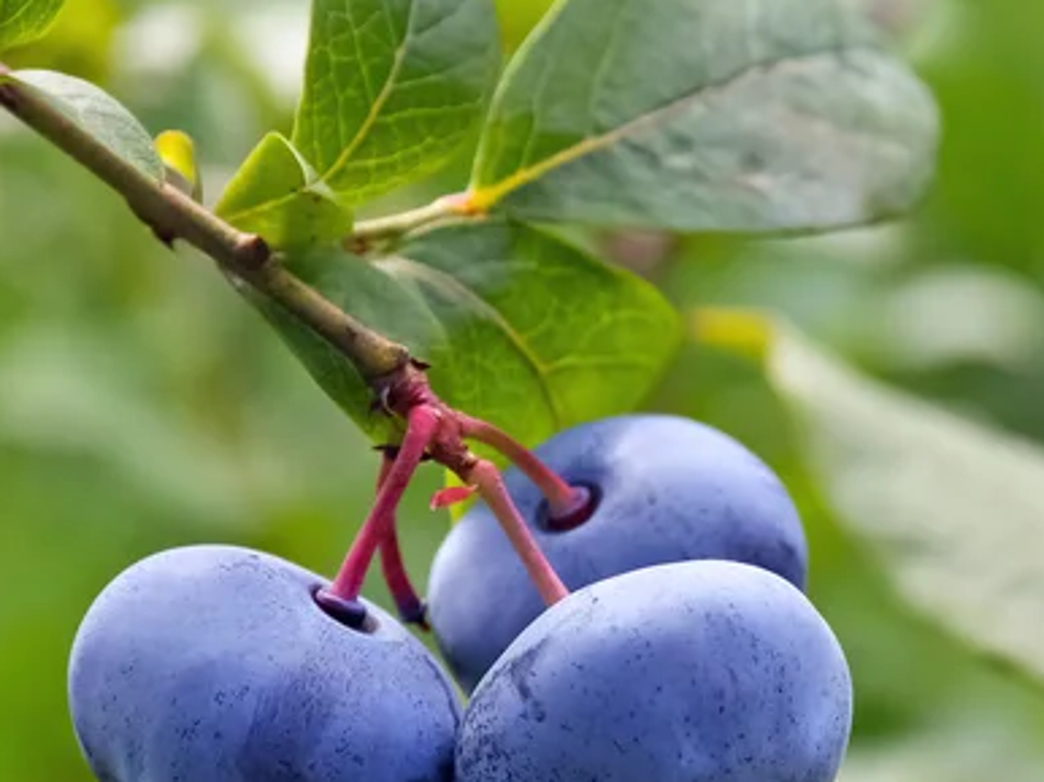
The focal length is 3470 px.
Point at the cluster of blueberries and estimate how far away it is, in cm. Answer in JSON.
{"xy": [547, 721], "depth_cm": 11.3}
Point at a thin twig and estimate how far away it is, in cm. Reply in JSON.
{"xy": [123, 182], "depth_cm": 11.4}
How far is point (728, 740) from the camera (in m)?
0.112
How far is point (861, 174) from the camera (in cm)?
13.8
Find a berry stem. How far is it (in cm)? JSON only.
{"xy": [385, 507], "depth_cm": 11.8}
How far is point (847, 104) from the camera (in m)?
0.139
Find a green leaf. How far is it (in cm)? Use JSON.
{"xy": [704, 106], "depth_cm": 13.6}
